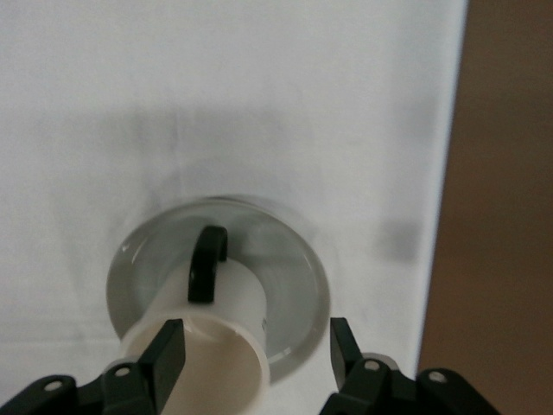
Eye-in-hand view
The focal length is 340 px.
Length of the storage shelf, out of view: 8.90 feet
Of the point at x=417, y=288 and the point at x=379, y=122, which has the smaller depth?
The point at x=379, y=122
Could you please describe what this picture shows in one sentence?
A white mug with a black handle is between the two black jaws of a gripper, over a pale gray plate on a white cloth, with a brown surface to the right.
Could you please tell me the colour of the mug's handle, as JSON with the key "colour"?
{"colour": "black"}
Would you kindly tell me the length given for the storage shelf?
8.90 feet
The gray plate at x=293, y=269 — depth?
271 millimeters
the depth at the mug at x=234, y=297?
232 millimeters
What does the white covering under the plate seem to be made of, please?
Cloth
